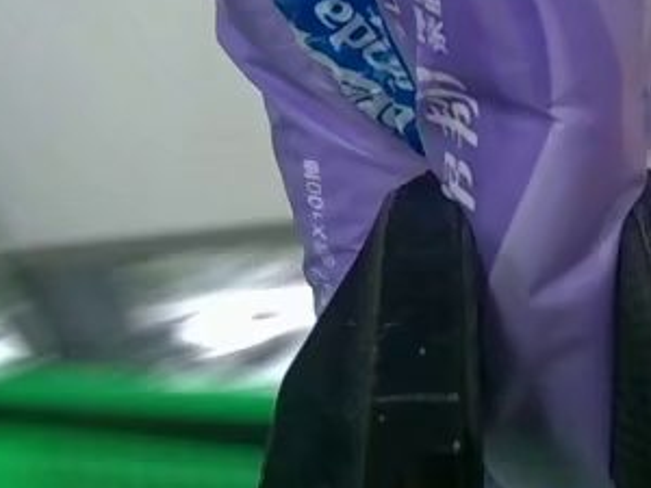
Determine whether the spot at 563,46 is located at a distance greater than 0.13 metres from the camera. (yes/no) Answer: no
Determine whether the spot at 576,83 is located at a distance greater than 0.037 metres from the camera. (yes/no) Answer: yes
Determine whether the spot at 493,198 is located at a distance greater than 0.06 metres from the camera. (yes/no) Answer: yes
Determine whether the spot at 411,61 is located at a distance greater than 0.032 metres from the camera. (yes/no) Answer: yes
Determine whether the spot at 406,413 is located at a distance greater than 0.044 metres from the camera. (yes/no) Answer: yes
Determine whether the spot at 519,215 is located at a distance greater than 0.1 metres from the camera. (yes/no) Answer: no
